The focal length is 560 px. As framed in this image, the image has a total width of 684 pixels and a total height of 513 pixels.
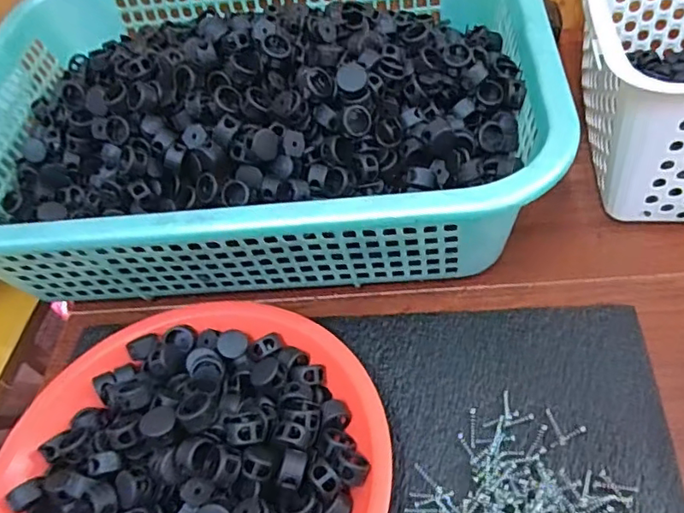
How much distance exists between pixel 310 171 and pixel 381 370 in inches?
4.64

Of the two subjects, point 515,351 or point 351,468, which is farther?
point 515,351

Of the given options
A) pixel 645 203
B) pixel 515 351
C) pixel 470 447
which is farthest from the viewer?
pixel 645 203

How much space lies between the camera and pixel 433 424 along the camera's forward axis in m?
0.29

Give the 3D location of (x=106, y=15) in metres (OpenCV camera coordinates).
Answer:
(-0.193, -0.198, 0.502)

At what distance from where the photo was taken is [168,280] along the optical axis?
1.193ft

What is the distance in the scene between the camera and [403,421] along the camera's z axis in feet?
0.96

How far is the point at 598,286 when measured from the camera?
336 mm

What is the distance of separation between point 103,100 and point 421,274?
0.22 metres

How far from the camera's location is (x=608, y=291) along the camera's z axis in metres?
0.33

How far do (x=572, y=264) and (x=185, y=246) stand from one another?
235 mm

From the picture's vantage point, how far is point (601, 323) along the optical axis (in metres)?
0.31

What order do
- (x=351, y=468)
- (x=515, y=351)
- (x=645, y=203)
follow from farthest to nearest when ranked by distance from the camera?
1. (x=645, y=203)
2. (x=515, y=351)
3. (x=351, y=468)

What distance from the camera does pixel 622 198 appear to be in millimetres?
340

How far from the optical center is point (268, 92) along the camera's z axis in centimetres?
33.6

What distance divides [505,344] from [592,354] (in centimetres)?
4.7

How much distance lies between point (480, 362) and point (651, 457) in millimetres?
96

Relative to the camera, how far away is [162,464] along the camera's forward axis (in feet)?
0.83

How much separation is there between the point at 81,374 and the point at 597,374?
0.28m

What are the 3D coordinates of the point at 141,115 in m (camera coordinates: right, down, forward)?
(-0.118, -0.082, 0.354)

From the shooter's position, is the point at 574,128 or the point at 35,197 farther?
the point at 35,197

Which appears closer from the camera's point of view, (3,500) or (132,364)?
(3,500)

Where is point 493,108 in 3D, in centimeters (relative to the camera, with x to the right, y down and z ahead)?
(9.2, -8.7, 33.6)
